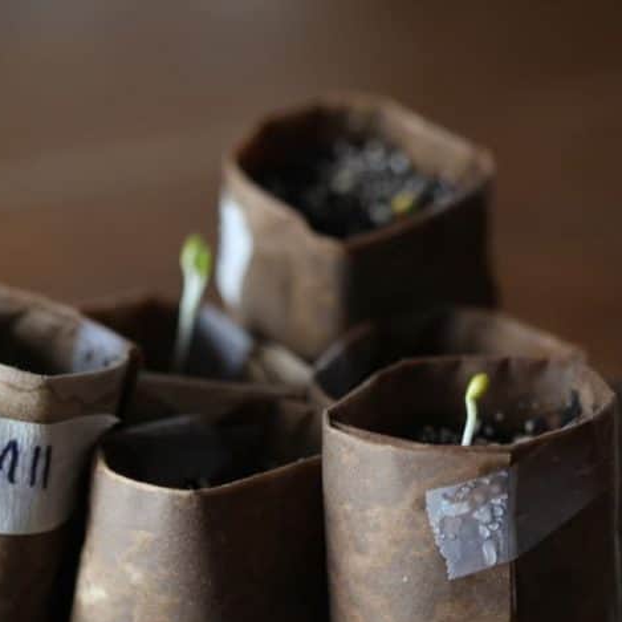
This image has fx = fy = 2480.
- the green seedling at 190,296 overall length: 3.0 cm
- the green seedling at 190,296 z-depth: 54.8 cm
